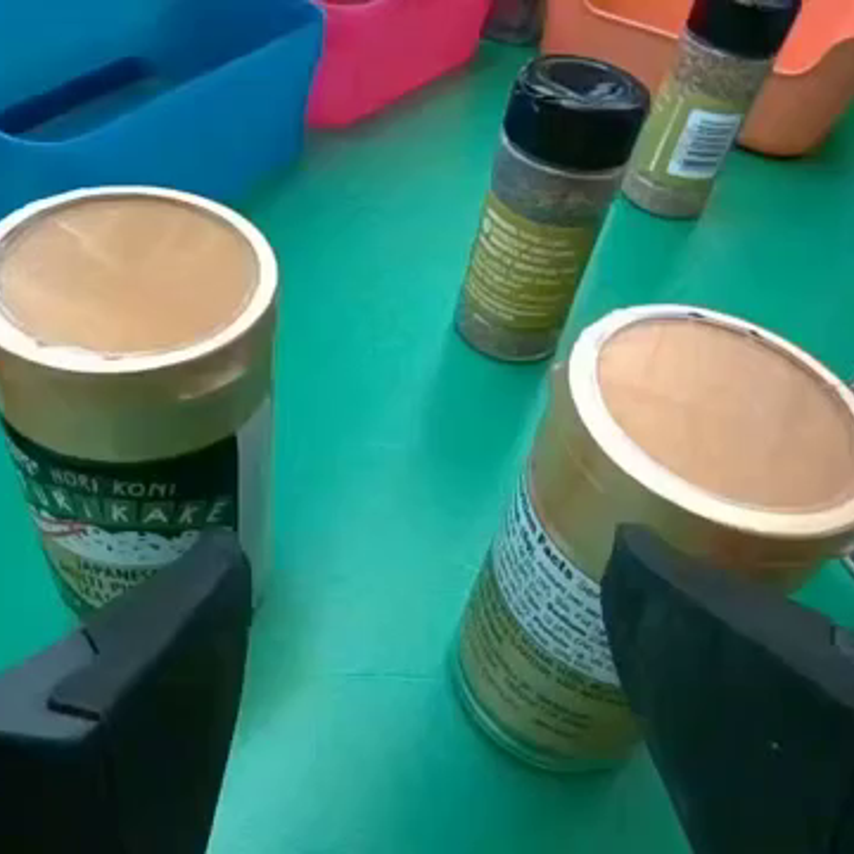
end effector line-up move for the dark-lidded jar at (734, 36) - Right: 6in; up: 4in
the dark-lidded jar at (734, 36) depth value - 13in
